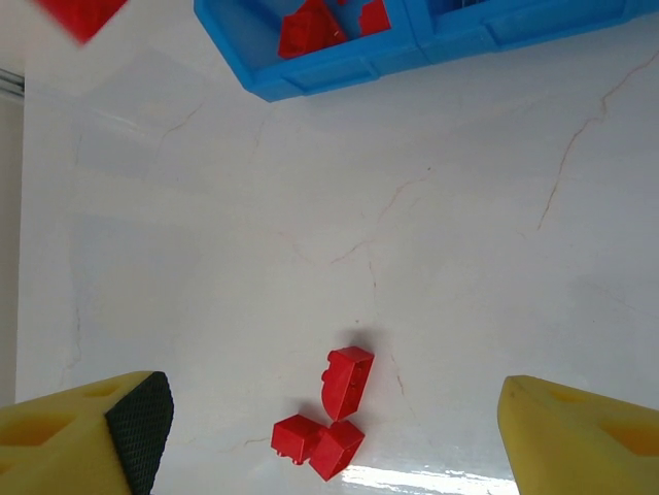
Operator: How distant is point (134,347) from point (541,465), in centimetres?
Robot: The distance of point (541,465) from point (134,347) is about 49.5cm.
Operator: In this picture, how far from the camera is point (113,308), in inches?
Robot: The camera sees point (113,308) at a depth of 20.3in.
